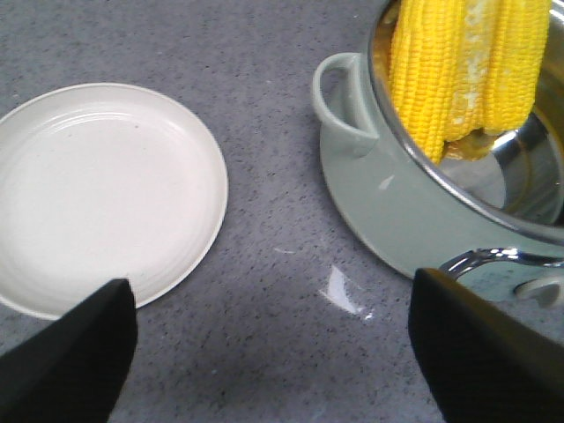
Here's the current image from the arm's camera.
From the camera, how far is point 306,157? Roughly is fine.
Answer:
415 mm.
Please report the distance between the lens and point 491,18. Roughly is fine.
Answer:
325 mm.
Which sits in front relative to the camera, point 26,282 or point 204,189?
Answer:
Point 26,282.
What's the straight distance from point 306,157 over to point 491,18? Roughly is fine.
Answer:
183 mm.
